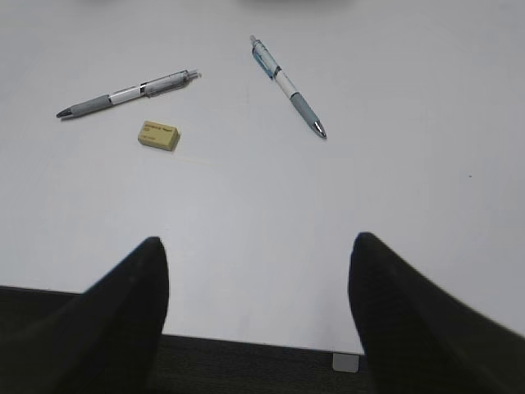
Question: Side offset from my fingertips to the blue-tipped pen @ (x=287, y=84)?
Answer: Right 0.034m

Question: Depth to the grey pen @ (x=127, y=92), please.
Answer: 0.406m

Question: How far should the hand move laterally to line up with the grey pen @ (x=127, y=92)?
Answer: Left 0.127m

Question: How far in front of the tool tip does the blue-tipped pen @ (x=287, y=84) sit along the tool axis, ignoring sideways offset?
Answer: 0.311m

